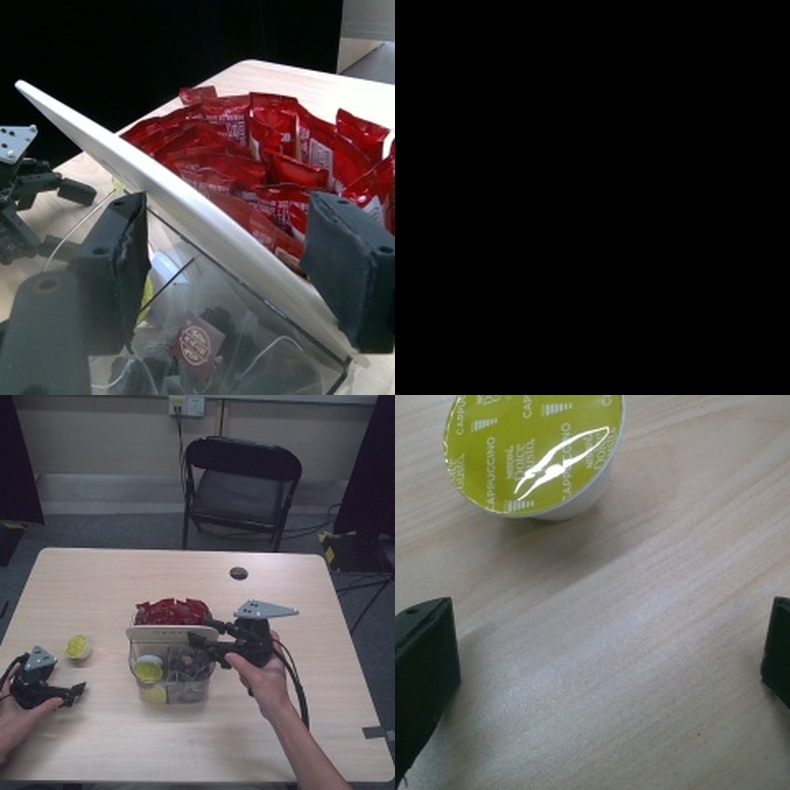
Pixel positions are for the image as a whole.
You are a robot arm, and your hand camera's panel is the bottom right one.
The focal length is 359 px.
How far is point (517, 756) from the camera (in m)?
0.095
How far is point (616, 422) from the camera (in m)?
0.096
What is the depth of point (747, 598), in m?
0.116
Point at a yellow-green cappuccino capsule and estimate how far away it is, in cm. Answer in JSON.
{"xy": [533, 451], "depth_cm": 9.9}
